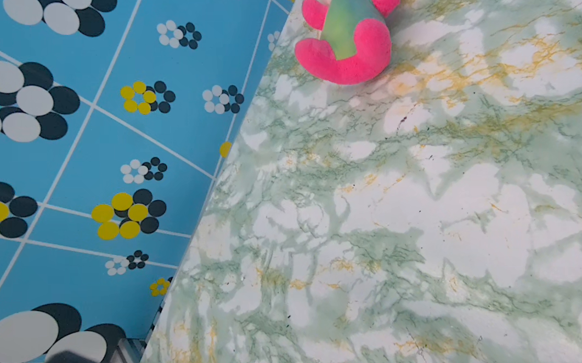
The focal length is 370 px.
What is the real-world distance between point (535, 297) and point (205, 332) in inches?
16.82

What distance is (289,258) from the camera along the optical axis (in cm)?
45.3

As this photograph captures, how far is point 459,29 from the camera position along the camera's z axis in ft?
1.212

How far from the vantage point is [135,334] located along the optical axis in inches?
28.27

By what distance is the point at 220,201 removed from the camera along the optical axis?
0.613m

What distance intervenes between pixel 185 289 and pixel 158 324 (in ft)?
0.254

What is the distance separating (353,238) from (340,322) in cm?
8.2

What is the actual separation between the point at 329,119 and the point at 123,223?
15.29 inches

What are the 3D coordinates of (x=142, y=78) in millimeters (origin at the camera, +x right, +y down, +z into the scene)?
(-212, -145, 630)

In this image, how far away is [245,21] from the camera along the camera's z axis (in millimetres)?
695

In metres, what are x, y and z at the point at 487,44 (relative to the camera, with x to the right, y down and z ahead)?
(0.196, -0.129, 0.337)

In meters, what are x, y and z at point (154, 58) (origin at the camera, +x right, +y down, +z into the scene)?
(-0.196, -0.174, 0.633)

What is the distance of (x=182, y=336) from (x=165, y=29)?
1.427 feet

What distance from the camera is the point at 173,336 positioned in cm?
58.7

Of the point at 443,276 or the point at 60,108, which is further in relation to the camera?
the point at 60,108

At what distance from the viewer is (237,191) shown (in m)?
0.584

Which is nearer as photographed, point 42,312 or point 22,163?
point 22,163

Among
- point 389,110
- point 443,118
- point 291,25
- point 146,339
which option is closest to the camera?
point 443,118

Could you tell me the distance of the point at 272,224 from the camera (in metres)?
0.497

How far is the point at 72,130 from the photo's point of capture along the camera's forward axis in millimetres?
599

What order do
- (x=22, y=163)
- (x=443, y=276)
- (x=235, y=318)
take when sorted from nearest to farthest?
(x=443, y=276)
(x=235, y=318)
(x=22, y=163)

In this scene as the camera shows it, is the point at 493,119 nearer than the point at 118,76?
Yes

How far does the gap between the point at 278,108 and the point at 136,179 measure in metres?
0.259
